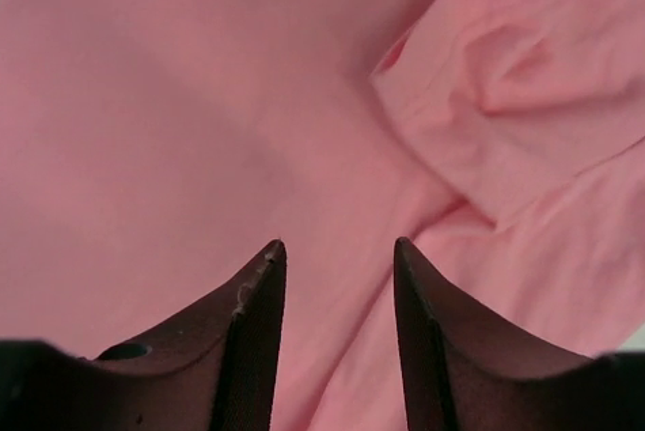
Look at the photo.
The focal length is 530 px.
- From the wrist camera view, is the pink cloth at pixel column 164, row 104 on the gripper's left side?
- Yep.
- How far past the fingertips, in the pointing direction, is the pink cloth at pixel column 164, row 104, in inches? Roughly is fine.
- Measured along the approach axis, the fingertips are short of the pink cloth at pixel column 164, row 104 by 3 in.
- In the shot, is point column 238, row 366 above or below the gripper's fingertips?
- In the shot, point column 238, row 366 is below the gripper's fingertips.
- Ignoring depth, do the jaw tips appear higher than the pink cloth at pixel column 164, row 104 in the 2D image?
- Nope.
